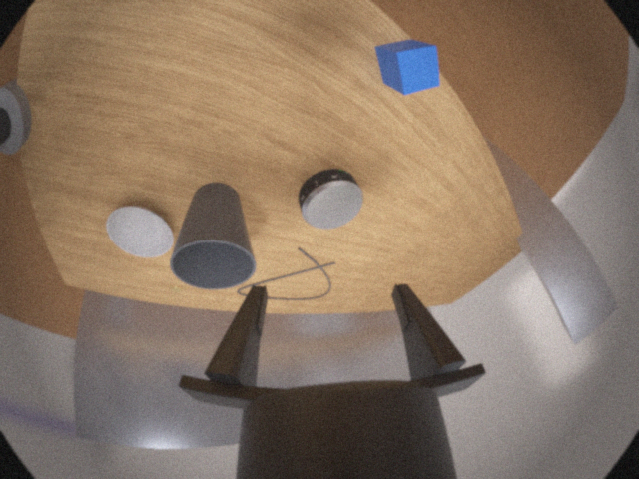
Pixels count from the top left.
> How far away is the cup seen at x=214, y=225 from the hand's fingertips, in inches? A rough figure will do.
5 inches
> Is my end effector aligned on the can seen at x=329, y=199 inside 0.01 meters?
nope
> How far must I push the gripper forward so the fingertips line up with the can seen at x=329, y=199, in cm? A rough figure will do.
17 centimeters
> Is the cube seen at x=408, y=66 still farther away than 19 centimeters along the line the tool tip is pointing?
nope
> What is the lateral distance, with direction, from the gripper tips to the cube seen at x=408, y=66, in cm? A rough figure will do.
8 centimeters to the right
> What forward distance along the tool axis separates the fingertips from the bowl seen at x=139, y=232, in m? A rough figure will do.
0.15 meters
